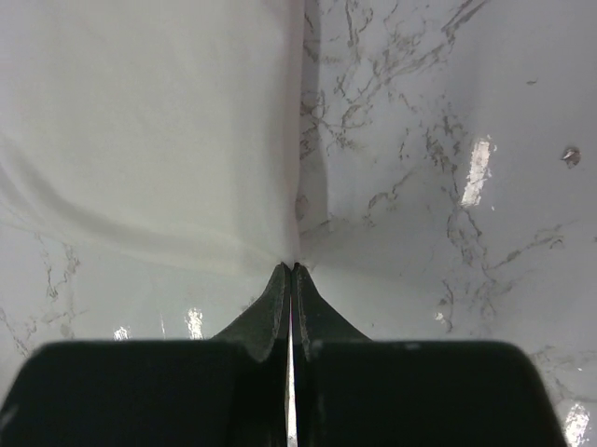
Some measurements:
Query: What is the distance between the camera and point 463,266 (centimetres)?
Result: 13.8 cm
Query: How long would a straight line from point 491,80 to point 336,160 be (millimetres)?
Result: 57 mm
